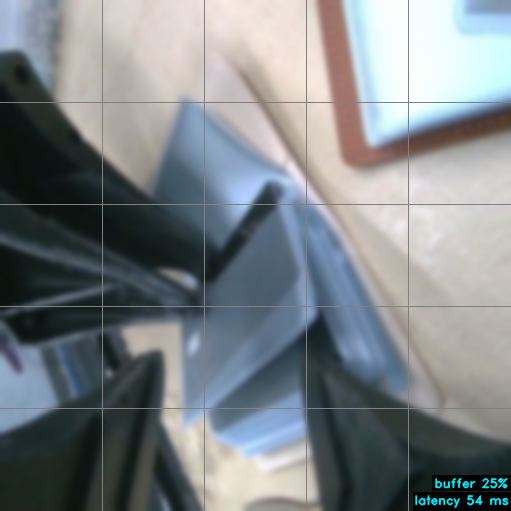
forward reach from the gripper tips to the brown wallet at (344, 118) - 61 mm
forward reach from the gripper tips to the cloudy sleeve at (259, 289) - 35 mm
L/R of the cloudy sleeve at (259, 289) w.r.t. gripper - Right
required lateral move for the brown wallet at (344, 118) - Right
